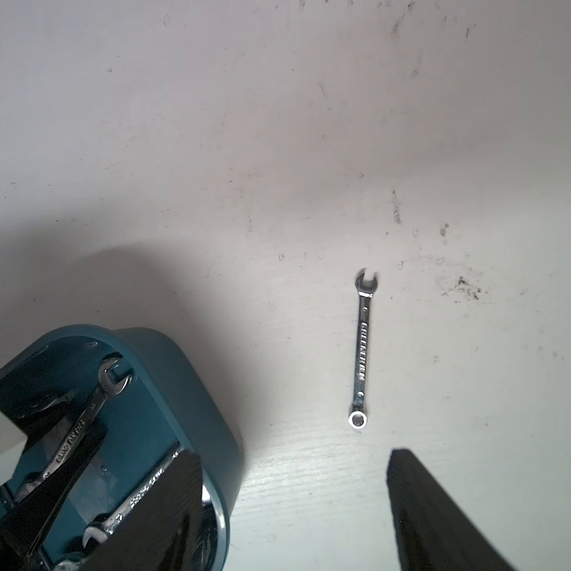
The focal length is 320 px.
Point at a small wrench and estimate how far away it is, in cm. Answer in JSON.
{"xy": [361, 351], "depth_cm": 21.9}
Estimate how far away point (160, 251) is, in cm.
24.2
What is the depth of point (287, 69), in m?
0.225
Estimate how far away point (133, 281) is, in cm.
24.6
